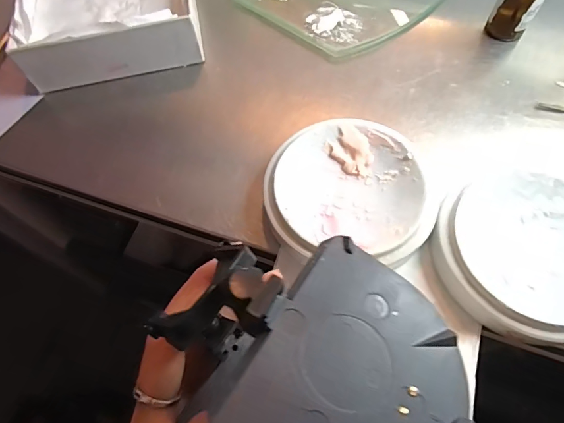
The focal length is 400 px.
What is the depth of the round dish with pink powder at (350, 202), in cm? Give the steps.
Endpoints: (262, 193), (434, 193)
Real size ≈ 9.7 cm
Apparent size = 434 - 262 = 172 px
Distance from the camera = focal length · real size / apparent size = 400 · 9.7 / 172 = 22.6 cm
